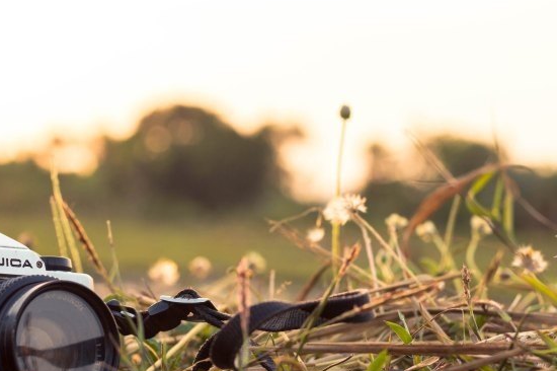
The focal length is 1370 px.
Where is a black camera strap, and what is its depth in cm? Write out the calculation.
Location: (233, 325)
Edge pixels: (120, 327), (373, 315)
Apparent span = √((373 − 120)² + (327 − 315)²) = 253 px
Actual span ≈ 11.3 cm
Distance = focal length × actual span / apparent span = 1370 × 11.3 / 253 = 61.2 cm
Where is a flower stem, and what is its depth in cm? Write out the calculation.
Location: (338, 195)
Edge pixels: (334, 268), (343, 120)
Apparent span = √((343 − 334)² + (268 − 120)²) = 148 px
Actual span ≈ 7.9 cm
Distance = focal length × actual span / apparent span = 1370 × 7.9 / 148 = 73.1 cm
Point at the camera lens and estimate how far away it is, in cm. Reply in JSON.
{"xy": [60, 344], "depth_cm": 59.7}
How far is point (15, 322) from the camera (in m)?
0.574
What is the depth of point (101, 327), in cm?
61.1
